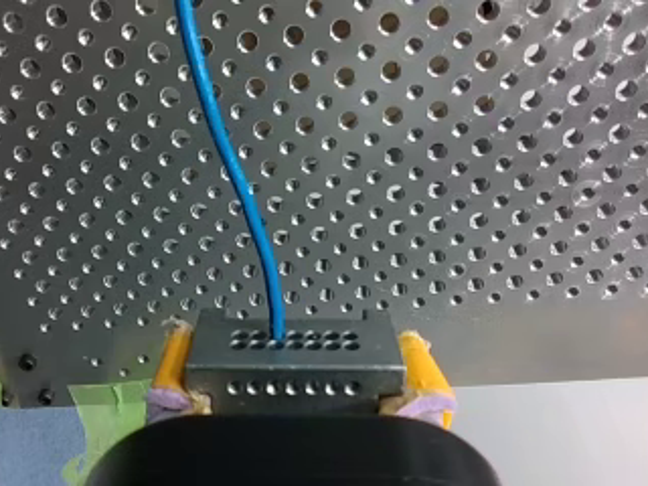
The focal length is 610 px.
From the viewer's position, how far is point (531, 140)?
0.29 m

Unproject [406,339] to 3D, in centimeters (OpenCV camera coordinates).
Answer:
(1.8, 2.1, 13.3)

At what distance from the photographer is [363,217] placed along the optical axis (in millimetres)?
311

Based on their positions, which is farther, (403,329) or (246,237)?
(403,329)

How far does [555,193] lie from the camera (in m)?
0.30

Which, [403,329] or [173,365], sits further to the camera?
[403,329]

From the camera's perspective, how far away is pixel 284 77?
0.27m

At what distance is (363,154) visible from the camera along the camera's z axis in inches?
11.49

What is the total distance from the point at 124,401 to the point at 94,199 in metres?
0.15

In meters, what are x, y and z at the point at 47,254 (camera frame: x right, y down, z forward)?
(-0.151, 0.006, 0.326)

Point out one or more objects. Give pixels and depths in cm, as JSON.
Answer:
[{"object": "connector", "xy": [292, 369], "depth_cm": 11.3}]

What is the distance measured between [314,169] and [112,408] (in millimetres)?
219

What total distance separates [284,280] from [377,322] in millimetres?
209

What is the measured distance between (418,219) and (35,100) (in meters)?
0.19

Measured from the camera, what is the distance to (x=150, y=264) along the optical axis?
328 millimetres

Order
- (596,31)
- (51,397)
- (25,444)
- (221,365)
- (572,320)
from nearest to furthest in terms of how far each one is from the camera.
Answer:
(221,365), (596,31), (572,320), (51,397), (25,444)

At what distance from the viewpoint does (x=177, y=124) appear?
284mm

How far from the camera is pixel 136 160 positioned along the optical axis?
0.29 m
